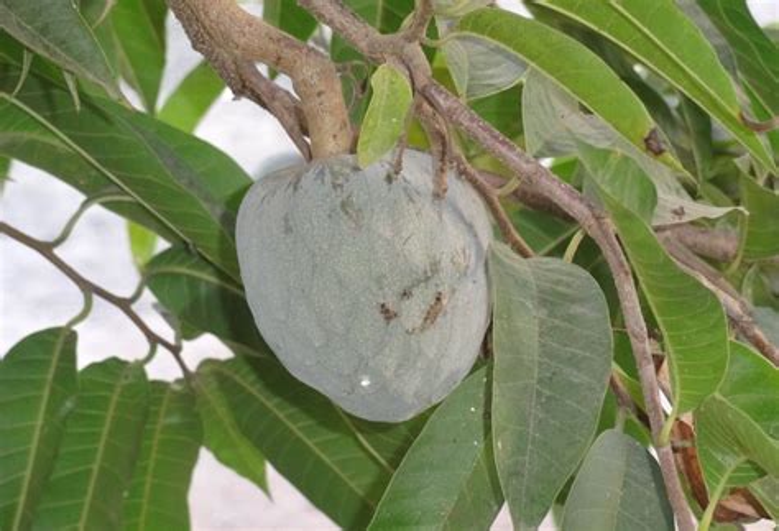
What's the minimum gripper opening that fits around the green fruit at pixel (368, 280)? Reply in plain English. A grasp on the green fruit at pixel (368, 280) requires a jaw opening of about 3.7 inches.
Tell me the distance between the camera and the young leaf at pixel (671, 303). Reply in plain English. From the viewpoint of this photo, the young leaf at pixel (671, 303) is 33.7 inches away.
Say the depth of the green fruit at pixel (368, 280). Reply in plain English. The green fruit at pixel (368, 280) lies at roughly 33.4 inches from the camera.
